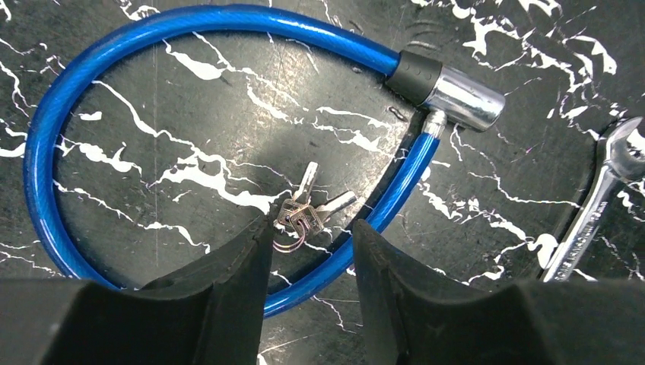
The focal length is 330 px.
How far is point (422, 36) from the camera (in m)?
0.185
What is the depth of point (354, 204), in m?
0.195
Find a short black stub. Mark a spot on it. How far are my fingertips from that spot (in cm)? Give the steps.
Where the fingertips would meet: at (311, 224), depth ≈ 14.9 cm
Short black stub: at (411, 83), depth ≈ 16.8 cm
Ahead = object depth - fingertip depth = 16.8 - 14.9 = 1.9 cm
Right of the fingertips ≈ 5.1 cm
Down from the fingertips ≈ -7.0 cm
Total distance = √(ahead² + right² + down²) = √(1.9² + 5.1² + (-7.0)²) = 8.9 cm
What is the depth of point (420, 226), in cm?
20.1
